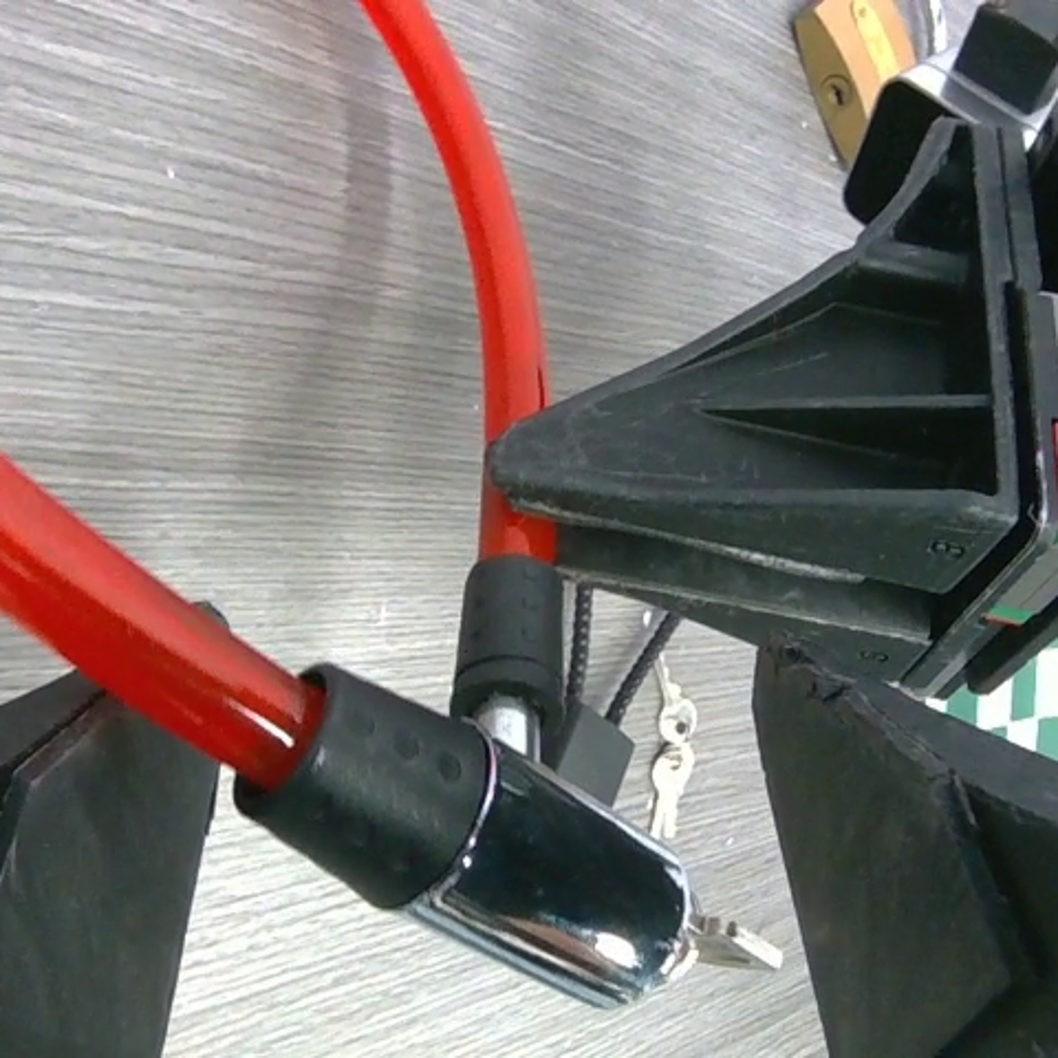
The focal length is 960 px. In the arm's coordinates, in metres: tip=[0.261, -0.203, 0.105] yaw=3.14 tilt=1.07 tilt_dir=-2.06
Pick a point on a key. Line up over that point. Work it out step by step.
Key: pixel (673, 765)
Going straight down, the gripper lands at: (500, 648)
Offset right in the image ≈ 0.157 m
Offset up in the image ≈ -0.059 m
Image right, in the arm's axes = (cos(yaw), sin(yaw)) = (cos(3.14), sin(3.14)) = (-1.000, 0.002)
Image up, in the arm's axes = (-sin(yaw), cos(yaw)) = (-0.002, -1.000)
Move = offset right × image right + offset up × image up = 0.157 × (-1.000, 0.002) + (-0.059) × (-0.002, -1.000) = (-0.157, 0.059) m
New position = tip + move = (0.261, -0.203) + (-0.157, 0.059) = (0.104, -0.144) m
Length of the move = √((-0.157)² + 0.059²) = 0.168 m
Lined up to begin with (within 0.02 m)? 0.168 ≥ 0.02, so no
